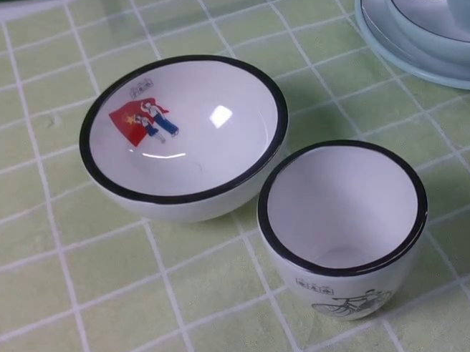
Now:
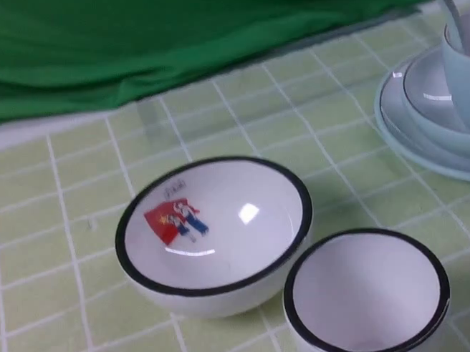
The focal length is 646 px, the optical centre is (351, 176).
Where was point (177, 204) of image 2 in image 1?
[144, 104]
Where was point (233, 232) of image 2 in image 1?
[204, 135]
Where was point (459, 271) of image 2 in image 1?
[435, 178]
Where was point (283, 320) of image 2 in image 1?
[256, 228]
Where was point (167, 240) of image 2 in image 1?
[134, 141]
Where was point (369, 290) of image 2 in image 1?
[344, 199]
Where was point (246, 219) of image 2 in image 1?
[218, 122]
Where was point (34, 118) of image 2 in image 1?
out of view
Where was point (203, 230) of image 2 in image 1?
[172, 131]
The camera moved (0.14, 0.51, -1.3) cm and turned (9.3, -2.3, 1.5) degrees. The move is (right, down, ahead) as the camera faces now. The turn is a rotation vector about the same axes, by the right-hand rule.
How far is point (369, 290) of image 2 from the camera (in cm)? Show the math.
Match in image 1: (344, 199)
Lens distortion: small
With the camera's turn undone = (344, 199) rotated by (-9.3, 2.3, -1.5) degrees = (372, 305)
Parallax in y = 305 - 290 = 15 px
Pixels from centre = 305 - 176 = 129 px
Depth = (focal length * move down - pixels from centre * move ahead) / parallax = (646 * 0.51 - 129 * (-1.3)) / 15 = (329.46 - (-167.7)) / 15 = 497.16 / 15 = 33.1 cm
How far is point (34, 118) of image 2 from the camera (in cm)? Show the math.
Match in image 1: out of view, so can't triangulate
Depth by eye ~ 54.2 cm
